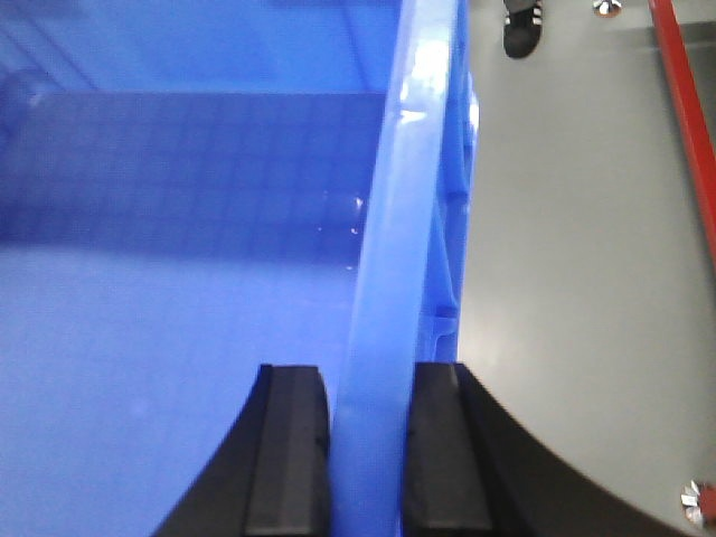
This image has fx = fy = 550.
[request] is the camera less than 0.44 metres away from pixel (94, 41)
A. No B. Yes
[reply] B. Yes
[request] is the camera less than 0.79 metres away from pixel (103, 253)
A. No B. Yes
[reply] B. Yes
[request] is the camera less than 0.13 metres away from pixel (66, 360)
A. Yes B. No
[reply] B. No
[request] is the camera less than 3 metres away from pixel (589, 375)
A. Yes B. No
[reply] A. Yes
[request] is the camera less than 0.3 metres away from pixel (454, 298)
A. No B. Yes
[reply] B. Yes
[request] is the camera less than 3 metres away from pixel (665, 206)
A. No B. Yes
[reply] B. Yes
